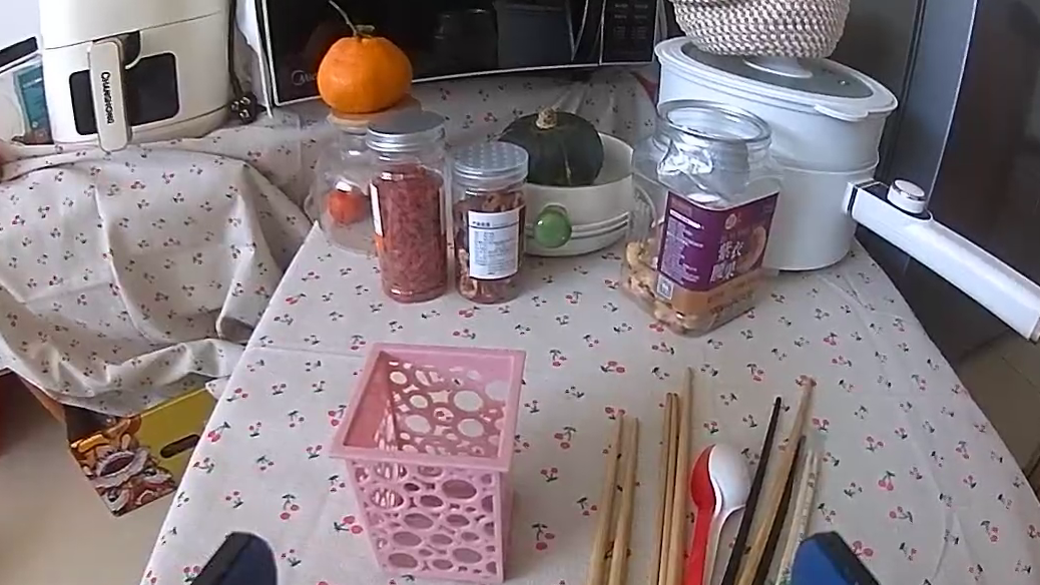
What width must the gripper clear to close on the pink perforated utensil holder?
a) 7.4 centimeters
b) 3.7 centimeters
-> a
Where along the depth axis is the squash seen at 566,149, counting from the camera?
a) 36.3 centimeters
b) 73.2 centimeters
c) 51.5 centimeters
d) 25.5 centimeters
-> c
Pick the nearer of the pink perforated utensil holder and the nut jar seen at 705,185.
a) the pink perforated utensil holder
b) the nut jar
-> a
